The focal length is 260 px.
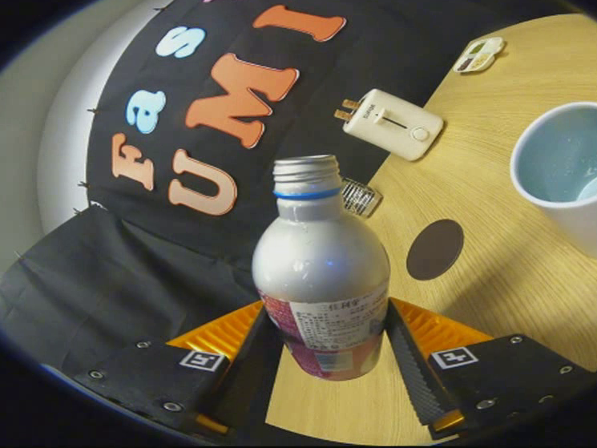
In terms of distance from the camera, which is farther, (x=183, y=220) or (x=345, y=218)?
(x=183, y=220)

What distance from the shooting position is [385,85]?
0.652 metres

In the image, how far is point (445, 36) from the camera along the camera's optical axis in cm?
48.4

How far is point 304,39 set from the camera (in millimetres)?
582

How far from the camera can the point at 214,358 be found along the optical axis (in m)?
0.078

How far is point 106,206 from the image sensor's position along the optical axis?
1.250 meters

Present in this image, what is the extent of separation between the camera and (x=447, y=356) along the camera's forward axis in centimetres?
6.9

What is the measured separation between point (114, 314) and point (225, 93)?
115.5 centimetres

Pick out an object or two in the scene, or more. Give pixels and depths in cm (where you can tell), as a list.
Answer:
- dark round coaster (435, 249)
- wooden table (522, 296)
- white plug adapter (399, 123): 43.7 cm
- white cup (590, 181)
- bottle (323, 274): 9.7 cm

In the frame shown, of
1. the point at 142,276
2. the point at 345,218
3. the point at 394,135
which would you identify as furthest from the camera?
the point at 142,276

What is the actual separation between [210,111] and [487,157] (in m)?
0.844

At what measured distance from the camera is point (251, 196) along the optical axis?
1048mm

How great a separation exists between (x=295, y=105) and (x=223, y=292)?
108.9 centimetres

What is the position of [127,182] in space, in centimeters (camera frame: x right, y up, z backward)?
(-85.2, 22.1, -109.0)

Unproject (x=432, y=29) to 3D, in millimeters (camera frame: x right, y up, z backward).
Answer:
(377, 653, -480)

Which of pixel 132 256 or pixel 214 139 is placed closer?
pixel 214 139

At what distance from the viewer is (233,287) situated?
1348 millimetres

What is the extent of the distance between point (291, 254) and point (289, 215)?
0.018 metres
